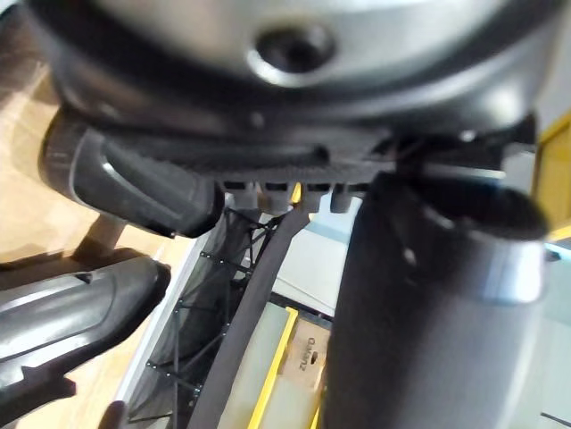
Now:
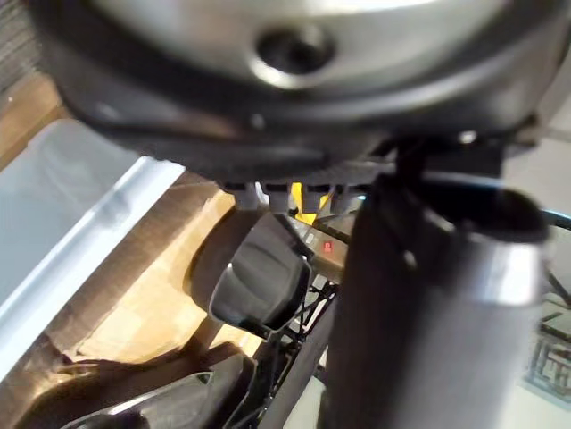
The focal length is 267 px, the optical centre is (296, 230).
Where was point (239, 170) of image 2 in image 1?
on the gripper
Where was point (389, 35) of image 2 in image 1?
moved
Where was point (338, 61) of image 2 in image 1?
moved
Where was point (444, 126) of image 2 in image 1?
on the gripper
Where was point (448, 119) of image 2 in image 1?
on the gripper
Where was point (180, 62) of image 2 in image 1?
on the gripper
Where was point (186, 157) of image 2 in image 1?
on the gripper
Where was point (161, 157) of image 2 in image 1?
on the gripper
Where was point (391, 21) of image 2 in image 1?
moved
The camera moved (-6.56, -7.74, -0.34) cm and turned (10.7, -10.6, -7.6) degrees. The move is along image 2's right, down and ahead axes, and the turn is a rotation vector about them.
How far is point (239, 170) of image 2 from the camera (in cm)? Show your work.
Match in image 1: it moves with the camera, so can't triangulate
Depth ≈ 6.7 cm
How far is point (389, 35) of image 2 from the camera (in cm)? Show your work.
Match in image 1: it moved, so can't triangulate
Depth ≈ 4.1 cm
